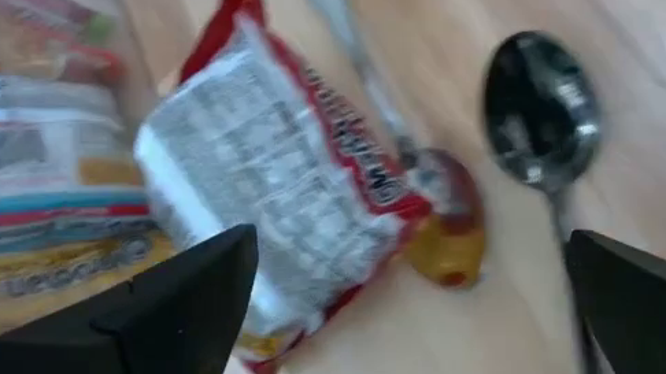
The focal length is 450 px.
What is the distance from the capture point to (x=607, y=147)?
5.78 inches

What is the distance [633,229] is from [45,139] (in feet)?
0.797

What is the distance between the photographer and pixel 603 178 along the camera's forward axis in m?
0.147

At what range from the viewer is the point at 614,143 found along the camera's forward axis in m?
0.146

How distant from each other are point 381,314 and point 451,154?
0.073 m

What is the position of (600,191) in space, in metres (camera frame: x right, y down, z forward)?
(0.093, 0.002, 0.147)

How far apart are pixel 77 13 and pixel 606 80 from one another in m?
0.317

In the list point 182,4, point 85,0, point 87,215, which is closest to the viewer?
point 87,215

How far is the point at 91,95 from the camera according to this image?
0.258 metres

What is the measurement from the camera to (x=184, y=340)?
77mm

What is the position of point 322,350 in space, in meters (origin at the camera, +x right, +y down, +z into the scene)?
(-0.004, 0.072, 0.201)

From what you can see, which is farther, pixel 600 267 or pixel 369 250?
pixel 369 250

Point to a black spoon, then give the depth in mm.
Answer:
(543, 128), 146 mm

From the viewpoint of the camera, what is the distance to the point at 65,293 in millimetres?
210

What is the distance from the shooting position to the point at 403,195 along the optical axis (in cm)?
16.0

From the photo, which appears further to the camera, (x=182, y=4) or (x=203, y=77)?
(x=182, y=4)

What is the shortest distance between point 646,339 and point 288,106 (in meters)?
0.131

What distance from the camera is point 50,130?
0.215 metres

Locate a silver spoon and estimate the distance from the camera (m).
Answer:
(346,39), 0.209 m
